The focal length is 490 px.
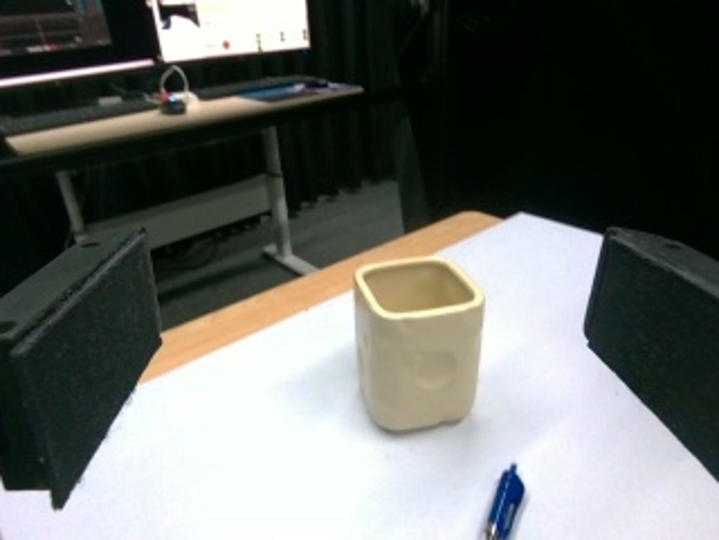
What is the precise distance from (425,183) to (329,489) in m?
1.318

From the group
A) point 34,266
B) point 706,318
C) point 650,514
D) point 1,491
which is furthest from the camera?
point 34,266

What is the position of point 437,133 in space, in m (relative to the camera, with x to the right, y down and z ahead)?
(0.229, -0.405, 1.466)

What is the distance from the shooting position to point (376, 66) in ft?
8.540

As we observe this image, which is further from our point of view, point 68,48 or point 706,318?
point 68,48

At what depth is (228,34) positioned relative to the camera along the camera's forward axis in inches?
61.63

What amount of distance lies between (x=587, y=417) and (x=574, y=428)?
1.7cm

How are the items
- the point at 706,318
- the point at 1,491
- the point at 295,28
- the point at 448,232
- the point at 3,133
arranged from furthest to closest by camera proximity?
the point at 295,28, the point at 3,133, the point at 448,232, the point at 1,491, the point at 706,318

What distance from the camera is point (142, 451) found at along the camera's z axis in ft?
1.199

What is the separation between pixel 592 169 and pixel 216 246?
1694 mm

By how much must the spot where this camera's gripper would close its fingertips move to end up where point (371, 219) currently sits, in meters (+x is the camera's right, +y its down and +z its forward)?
(0.053, -0.249, 2.281)

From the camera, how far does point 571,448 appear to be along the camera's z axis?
354 millimetres

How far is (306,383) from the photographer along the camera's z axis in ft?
1.411

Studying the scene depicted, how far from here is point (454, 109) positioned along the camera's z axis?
1421mm

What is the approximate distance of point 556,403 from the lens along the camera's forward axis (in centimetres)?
39.4

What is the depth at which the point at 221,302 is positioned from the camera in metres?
1.801

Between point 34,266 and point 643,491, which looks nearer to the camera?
point 643,491

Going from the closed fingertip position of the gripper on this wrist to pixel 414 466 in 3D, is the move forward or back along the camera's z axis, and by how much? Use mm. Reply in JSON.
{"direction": "forward", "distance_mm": 234}

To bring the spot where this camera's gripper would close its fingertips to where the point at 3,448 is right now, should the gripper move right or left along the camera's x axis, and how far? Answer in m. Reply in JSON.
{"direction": "left", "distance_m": 0.053}

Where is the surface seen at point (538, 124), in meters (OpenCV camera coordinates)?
(0.417, -0.340, 1.161)

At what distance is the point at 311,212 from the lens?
8.309 feet

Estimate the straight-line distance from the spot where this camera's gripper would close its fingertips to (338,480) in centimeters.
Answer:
26.9

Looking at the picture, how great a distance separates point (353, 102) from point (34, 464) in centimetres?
144.8

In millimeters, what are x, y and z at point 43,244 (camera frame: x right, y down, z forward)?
(-1064, -87, 1588)

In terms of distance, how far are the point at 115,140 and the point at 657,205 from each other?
1.090 m

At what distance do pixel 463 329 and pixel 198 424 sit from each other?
225mm

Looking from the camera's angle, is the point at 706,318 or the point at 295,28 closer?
the point at 706,318
